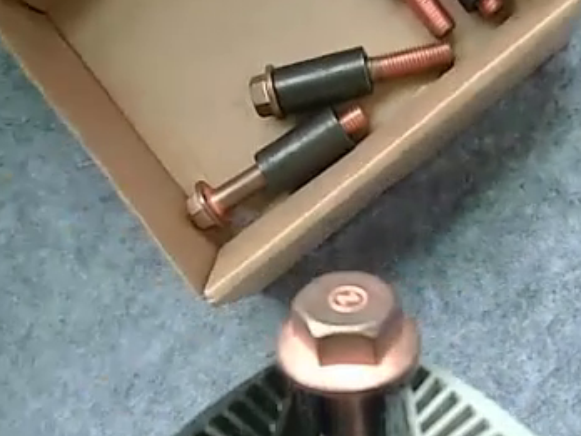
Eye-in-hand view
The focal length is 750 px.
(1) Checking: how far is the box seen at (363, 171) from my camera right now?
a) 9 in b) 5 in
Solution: a
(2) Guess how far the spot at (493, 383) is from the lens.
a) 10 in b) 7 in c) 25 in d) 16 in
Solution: a
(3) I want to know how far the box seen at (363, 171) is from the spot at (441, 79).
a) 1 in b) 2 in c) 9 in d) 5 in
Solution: b
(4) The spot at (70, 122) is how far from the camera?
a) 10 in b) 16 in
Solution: a
